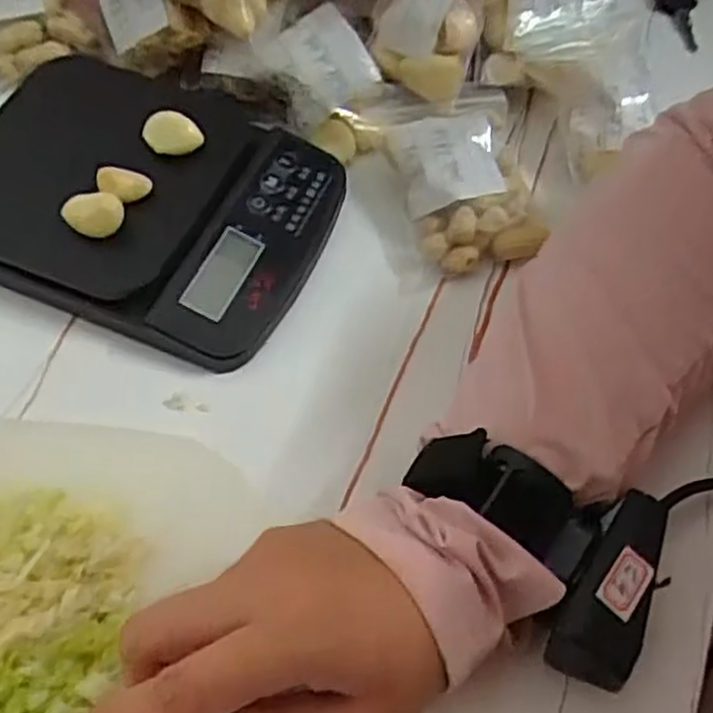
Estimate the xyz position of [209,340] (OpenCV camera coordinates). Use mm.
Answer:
(-67, -7, 345)

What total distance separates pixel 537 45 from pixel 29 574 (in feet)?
1.170

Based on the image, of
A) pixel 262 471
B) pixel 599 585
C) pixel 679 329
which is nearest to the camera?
pixel 599 585

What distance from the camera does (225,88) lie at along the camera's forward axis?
1.376 feet

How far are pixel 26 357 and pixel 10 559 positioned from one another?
0.356ft

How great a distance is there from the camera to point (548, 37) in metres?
0.412

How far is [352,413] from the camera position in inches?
13.98

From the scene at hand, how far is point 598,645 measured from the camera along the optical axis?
255mm

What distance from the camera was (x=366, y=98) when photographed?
40.6cm

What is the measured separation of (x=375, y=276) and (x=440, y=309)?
0.038 meters

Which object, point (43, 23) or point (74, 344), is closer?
point (74, 344)

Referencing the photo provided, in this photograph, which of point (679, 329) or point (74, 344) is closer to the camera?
point (679, 329)

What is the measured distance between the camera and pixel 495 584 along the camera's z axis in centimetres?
24.7

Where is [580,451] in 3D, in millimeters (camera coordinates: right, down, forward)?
(82, 35, 273)

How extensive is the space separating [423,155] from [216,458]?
7.10 inches

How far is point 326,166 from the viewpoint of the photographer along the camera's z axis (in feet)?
1.310

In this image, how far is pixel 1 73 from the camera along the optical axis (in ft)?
1.436

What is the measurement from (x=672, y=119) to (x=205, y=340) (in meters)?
0.227

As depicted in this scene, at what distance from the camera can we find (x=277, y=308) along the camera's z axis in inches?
14.21

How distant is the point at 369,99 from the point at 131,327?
6.90 inches

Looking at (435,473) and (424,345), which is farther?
(424,345)

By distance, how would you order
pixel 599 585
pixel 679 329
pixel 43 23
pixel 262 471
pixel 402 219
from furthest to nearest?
pixel 43 23
pixel 402 219
pixel 262 471
pixel 679 329
pixel 599 585

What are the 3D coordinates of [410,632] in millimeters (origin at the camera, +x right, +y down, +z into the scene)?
(17, 86, 230)
